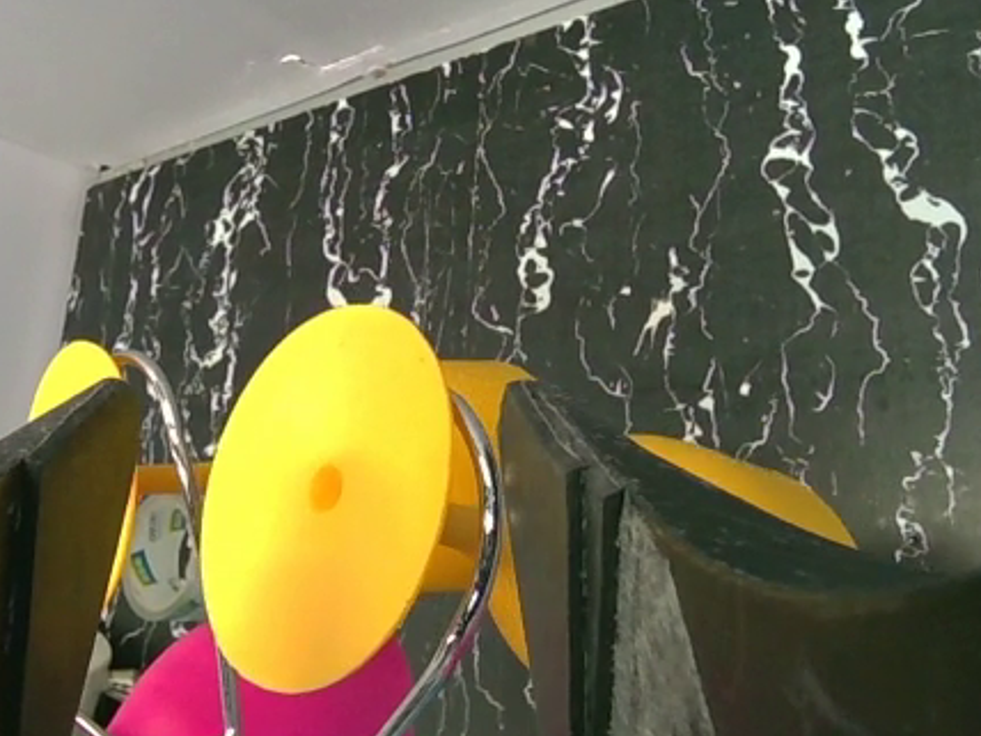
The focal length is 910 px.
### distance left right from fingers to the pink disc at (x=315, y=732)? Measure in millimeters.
10 millimeters left

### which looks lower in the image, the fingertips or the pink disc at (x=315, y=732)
the pink disc at (x=315, y=732)

